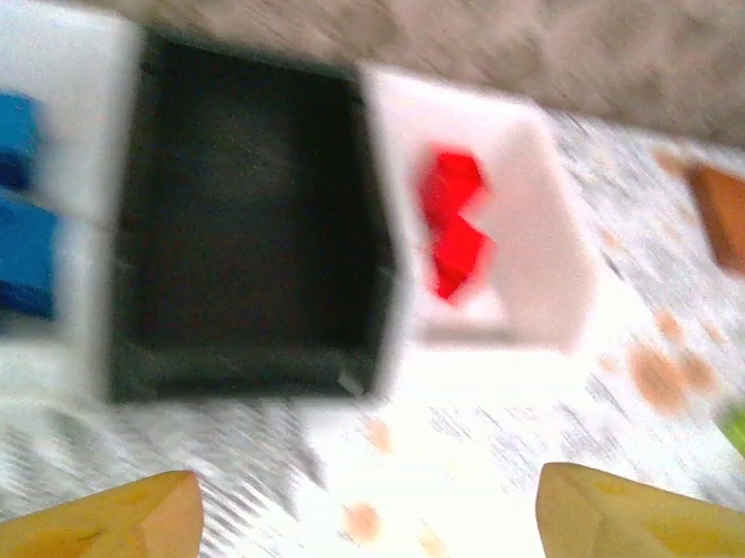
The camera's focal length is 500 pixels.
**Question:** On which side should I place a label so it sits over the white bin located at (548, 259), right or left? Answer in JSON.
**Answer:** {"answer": "right"}

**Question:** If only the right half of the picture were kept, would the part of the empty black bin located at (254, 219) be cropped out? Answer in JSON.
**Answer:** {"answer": "yes"}

